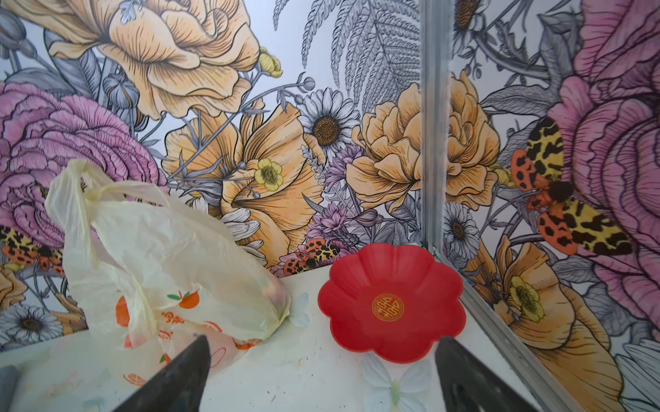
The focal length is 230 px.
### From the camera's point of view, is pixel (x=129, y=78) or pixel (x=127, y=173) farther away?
Pixel (x=127, y=173)

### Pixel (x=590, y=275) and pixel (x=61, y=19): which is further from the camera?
Pixel (x=61, y=19)

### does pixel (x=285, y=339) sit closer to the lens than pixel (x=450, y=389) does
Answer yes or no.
No

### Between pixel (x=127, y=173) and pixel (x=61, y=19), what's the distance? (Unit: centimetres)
Approximately 22.1 cm

